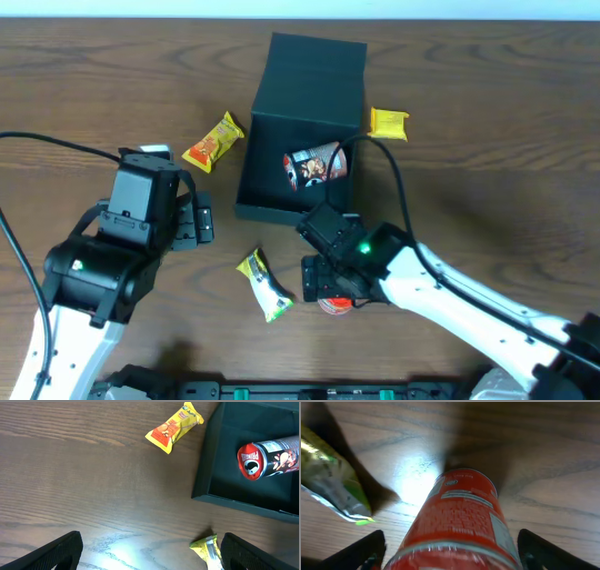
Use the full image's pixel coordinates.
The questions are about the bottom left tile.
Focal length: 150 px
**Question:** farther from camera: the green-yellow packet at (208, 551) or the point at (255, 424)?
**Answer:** the point at (255, 424)

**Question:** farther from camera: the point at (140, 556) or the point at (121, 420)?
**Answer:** the point at (121, 420)

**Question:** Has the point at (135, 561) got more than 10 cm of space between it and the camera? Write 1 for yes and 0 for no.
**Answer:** 1

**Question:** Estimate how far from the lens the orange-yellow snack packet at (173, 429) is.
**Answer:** 30.4 cm

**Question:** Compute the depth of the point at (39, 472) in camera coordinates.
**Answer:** 32.8 cm

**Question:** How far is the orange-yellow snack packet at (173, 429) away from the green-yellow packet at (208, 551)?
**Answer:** 23.8 cm

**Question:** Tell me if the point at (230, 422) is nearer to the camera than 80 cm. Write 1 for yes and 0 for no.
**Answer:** 1

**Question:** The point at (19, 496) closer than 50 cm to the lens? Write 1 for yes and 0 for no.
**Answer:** 1

